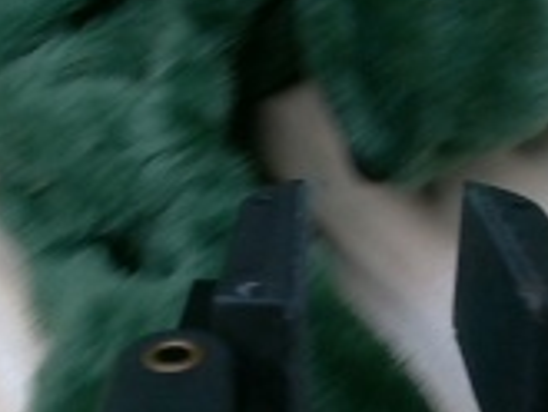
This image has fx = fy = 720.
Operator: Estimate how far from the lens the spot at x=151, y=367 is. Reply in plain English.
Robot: 0.067m.
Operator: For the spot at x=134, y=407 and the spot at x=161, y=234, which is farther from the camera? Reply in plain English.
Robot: My answer is the spot at x=161, y=234.
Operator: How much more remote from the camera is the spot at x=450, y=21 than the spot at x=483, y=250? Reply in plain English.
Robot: 0.043m behind.
